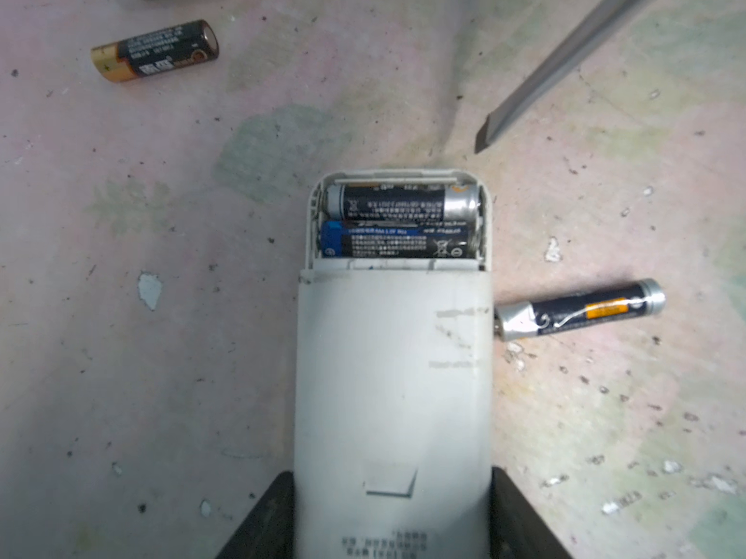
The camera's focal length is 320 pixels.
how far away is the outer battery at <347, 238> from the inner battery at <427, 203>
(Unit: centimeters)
2.5 cm.
